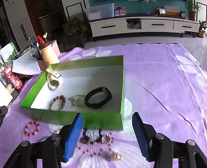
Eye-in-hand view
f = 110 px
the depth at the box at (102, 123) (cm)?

About 21.5 centimeters

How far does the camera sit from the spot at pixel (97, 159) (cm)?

About 19.1 centimeters

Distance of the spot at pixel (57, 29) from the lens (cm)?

About 312.1 centimeters

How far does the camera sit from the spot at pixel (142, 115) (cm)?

About 24.9 centimeters

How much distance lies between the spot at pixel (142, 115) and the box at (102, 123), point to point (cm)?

About 10.1 centimeters

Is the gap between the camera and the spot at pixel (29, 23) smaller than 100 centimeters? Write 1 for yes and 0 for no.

0

